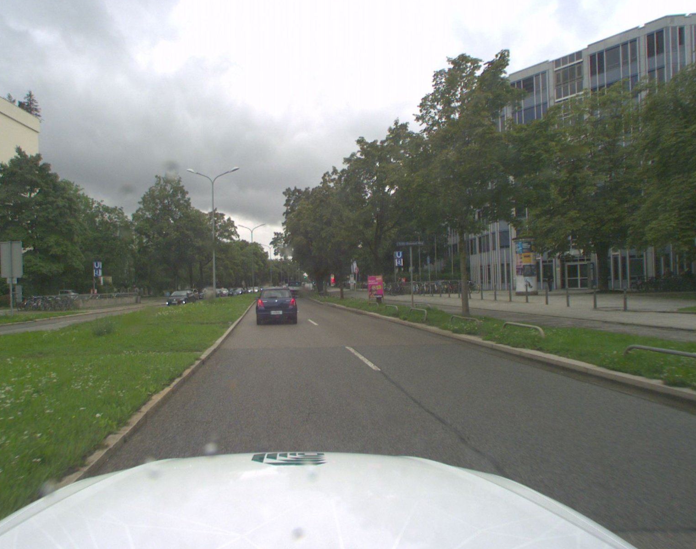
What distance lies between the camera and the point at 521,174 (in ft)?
48.5

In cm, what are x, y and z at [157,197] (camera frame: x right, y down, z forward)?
(-2616, -1039, 5732)

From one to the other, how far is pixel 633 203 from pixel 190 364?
31.6 m

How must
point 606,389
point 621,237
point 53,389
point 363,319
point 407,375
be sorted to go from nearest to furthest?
1. point 53,389
2. point 606,389
3. point 407,375
4. point 363,319
5. point 621,237

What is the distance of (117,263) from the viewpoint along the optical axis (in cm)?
6003

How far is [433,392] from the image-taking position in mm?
6434

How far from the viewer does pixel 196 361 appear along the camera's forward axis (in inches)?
317

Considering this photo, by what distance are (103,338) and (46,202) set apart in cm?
3537

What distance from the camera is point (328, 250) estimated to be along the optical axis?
110ft

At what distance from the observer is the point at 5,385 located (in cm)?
516

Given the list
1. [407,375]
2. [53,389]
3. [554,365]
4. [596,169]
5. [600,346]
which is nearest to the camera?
[53,389]

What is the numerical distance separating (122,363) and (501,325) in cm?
1051

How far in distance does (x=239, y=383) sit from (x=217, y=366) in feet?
5.71

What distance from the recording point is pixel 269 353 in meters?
9.96

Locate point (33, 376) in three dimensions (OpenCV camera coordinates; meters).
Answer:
(-4.68, 1.49, 5.92)

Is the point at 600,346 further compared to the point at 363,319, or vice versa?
the point at 363,319

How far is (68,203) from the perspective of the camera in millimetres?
40073

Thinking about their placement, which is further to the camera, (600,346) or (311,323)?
(311,323)

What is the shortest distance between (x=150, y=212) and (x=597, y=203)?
161 feet

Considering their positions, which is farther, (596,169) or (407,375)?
(596,169)

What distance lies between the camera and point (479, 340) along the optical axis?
11624 millimetres

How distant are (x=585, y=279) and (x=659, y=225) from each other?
26.0 meters

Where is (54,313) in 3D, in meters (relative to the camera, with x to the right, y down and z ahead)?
(-22.08, 2.84, 30.22)
